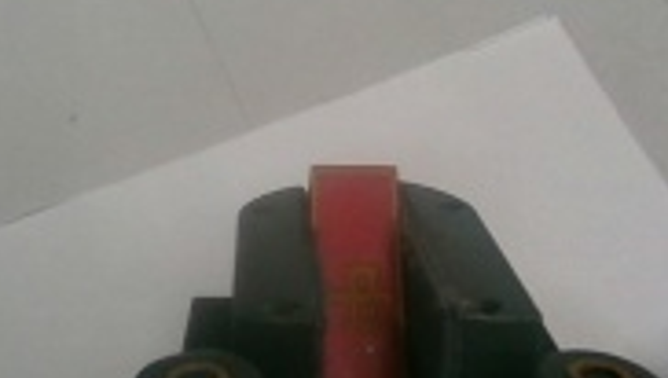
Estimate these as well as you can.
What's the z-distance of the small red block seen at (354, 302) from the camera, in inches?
3.7 inches
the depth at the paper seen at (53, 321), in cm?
14.1 centimeters
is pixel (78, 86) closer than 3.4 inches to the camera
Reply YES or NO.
NO
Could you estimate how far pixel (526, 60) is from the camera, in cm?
16.5 centimeters
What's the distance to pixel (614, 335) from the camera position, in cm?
13.9 centimeters
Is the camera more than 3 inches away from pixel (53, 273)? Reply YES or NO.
YES
